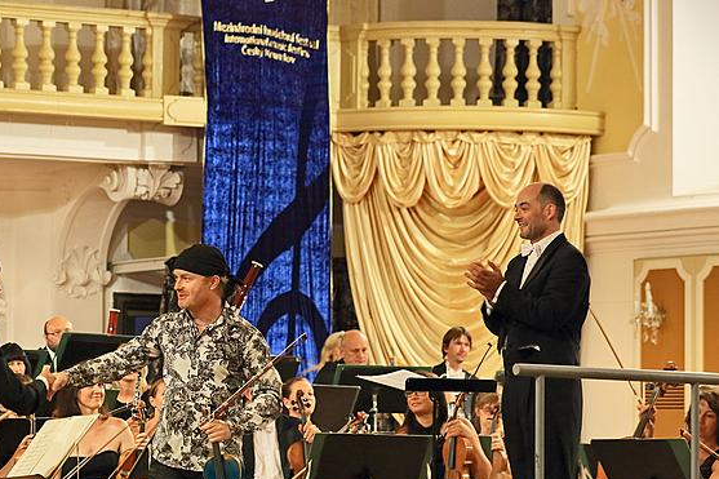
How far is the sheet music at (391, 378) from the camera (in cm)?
1121.6
